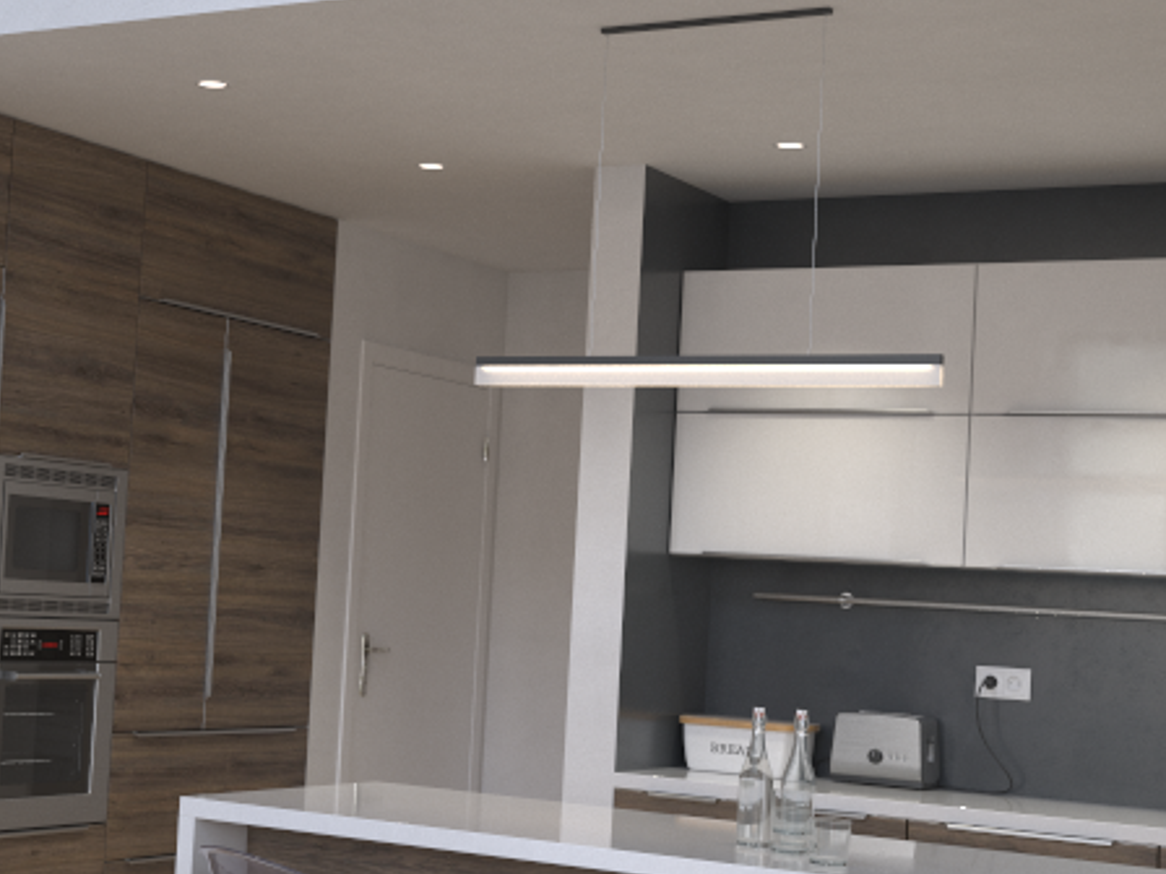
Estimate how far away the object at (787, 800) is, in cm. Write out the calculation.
Endpoints: (799, 709), (799, 864)
Actual size ≈ 29.2 cm
Size in pixels = 864 - 709 = 155 px
Focal length ≈ 2310 px
Depth = focal length · actual size / size in pixels = 2310 · 29.2 / 155 = 435.2 cm
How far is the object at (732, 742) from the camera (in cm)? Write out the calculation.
Endpoints: (682, 741), (790, 748)
Actual size ≈ 30.4 cm
Size in pixels = √((790 - 682)² + (748 - 741)²) = 108 px
Depth = focal length · actual size / size in pixels = 2310 · 30.4 / 108 = 650.2 cm
